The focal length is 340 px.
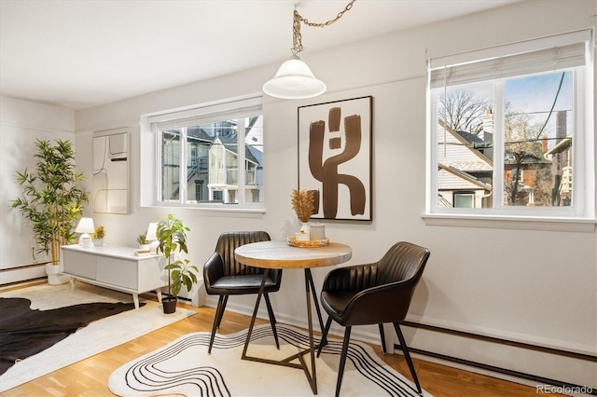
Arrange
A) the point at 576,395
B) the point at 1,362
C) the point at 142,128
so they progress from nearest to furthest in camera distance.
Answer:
the point at 576,395, the point at 1,362, the point at 142,128

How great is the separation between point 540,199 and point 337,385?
72.0 inches

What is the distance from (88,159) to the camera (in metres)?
4.92

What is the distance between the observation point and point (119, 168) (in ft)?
14.7

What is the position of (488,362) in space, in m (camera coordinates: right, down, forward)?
(1.27, 1.10, 2.26)

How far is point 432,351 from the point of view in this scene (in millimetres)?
2428

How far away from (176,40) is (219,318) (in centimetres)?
228

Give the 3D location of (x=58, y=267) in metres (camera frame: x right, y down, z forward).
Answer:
(-3.23, 0.94, 4.54)

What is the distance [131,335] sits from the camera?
9.37 ft

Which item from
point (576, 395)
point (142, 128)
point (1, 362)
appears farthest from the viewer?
point (142, 128)

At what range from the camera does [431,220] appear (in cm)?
251

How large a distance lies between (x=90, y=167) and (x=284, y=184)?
3.38m

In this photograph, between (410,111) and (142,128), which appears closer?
(410,111)

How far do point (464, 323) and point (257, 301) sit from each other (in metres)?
1.48

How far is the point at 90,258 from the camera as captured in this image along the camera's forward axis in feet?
12.9

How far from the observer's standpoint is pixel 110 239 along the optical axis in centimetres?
462

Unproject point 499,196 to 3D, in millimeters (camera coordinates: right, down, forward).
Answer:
(1452, -17, 2432)

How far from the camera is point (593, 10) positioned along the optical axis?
2.04 meters

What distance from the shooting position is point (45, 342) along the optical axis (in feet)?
8.86

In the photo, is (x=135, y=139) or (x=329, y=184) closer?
(x=329, y=184)

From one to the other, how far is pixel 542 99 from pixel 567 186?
62 centimetres

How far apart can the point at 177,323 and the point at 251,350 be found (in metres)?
0.96
